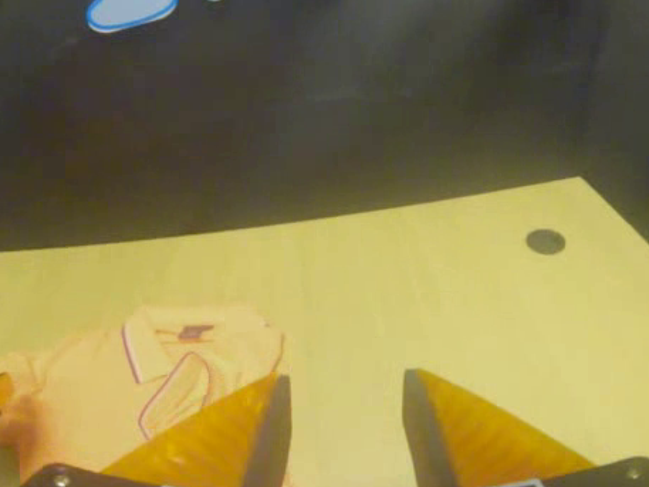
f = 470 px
Seen from the camera, which is farther off, the spot at (450, 358) or the spot at (389, 108)? Answer in JSON.
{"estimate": "spot at (389, 108)"}
Seen from the camera, which is farther off, the spot at (538, 368) or the spot at (61, 166)? Answer in JSON.
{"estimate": "spot at (61, 166)"}
Seen from the camera, which is farther off, the spot at (580, 332) or the spot at (73, 298)? Answer in JSON.
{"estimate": "spot at (73, 298)"}
How far is the spot at (206, 215) from where the picture was taken? Give it in centimetres. Answer in JSON.
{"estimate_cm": 67.8}
How far is the spot at (580, 332) from the spot at (389, 108)? Give it in centimetres. Answer in JSON.
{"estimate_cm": 39.9}
